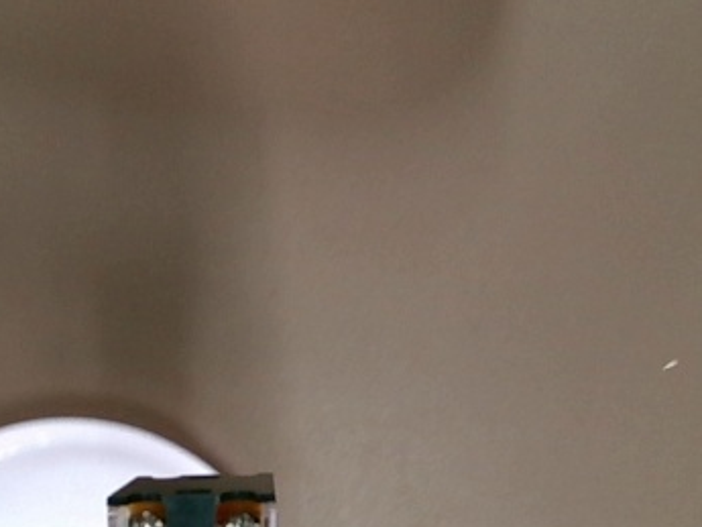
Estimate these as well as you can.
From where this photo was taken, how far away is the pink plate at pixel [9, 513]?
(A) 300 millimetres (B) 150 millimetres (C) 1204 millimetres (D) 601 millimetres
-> (A) 300 millimetres
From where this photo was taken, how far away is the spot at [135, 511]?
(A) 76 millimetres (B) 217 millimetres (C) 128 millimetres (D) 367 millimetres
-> (C) 128 millimetres
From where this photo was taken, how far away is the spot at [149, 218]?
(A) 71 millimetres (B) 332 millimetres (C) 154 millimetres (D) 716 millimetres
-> (B) 332 millimetres
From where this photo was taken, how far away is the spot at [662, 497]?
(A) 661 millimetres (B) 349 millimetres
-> (B) 349 millimetres
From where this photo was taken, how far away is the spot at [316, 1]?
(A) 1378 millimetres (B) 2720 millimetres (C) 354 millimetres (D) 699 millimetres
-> (C) 354 millimetres
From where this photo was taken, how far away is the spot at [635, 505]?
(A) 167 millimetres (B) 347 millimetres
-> (B) 347 millimetres
